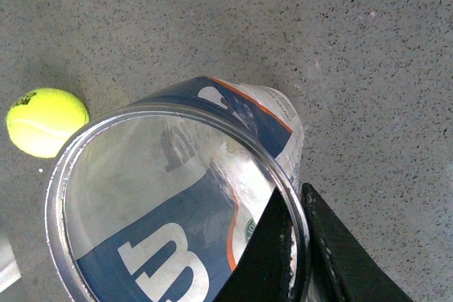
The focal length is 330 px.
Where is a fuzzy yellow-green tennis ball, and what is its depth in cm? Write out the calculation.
Position in the image: (46, 116)
Opposite edges: (18, 147), (69, 93)
Apparent size = sqrt((69 - 18)**2 + (147 - 93)**2) = 74 px
True size ~ 6.7 cm
Distance = focal length * true size / apparent size = 330 * 6.7 / 74 = 29.9 cm
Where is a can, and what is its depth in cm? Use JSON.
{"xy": [160, 188], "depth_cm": 13.0}
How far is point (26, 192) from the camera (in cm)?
41.6
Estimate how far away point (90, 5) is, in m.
0.306
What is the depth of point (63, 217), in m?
0.098
